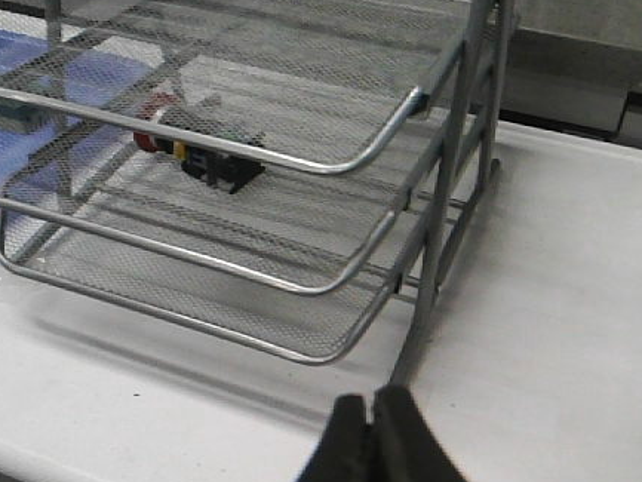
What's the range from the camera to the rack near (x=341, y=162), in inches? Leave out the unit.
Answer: 13.1
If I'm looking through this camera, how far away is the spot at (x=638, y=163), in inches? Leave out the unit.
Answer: 25.0
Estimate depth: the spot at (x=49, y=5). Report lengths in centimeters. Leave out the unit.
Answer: 46.5
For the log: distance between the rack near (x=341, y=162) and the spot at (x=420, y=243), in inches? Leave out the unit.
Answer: 4.7
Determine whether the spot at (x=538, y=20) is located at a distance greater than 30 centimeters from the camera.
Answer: Yes
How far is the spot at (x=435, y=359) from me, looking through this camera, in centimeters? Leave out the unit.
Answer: 46.1
